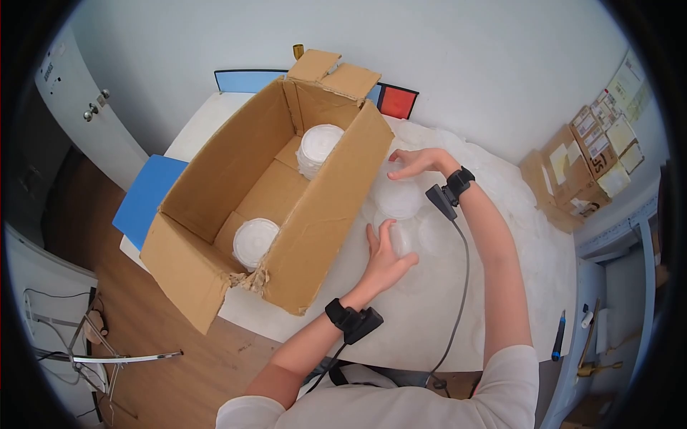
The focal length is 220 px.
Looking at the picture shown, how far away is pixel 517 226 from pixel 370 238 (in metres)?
0.375

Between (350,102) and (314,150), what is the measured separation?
0.109 metres

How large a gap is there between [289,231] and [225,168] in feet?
0.672

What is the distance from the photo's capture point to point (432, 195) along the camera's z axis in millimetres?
369

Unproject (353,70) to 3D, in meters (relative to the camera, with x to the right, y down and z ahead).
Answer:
(0.024, -0.264, 0.335)

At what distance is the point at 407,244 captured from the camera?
32.1 cm

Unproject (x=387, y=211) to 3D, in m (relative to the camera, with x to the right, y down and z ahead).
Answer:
(0.089, -0.009, 0.409)

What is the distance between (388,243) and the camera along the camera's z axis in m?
0.345

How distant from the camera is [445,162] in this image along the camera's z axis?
1.096 ft

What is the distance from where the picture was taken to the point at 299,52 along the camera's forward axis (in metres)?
0.383

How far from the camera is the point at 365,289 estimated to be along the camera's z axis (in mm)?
297

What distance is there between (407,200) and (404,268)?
0.158m

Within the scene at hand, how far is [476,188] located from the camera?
30.2cm

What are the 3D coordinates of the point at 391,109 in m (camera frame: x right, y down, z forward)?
(0.142, -0.297, 0.552)

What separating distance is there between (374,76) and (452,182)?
0.231 meters

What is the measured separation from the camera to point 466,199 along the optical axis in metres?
0.312

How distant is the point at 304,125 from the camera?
458 millimetres

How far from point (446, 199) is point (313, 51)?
14.77 inches
